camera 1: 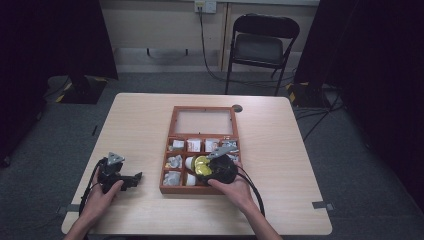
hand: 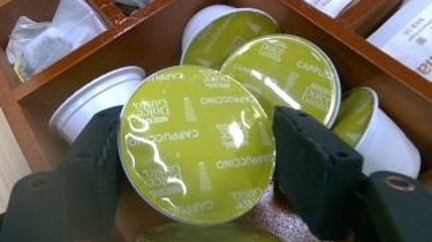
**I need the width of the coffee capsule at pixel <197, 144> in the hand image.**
4.8 cm

